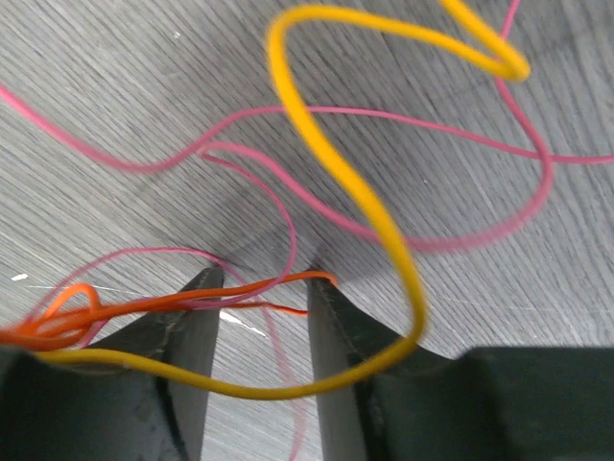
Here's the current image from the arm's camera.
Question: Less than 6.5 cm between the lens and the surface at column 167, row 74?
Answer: no

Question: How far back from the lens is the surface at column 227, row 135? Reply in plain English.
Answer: Depth: 11.0 cm.

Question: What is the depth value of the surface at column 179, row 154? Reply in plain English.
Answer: 11.5 cm, roughly.

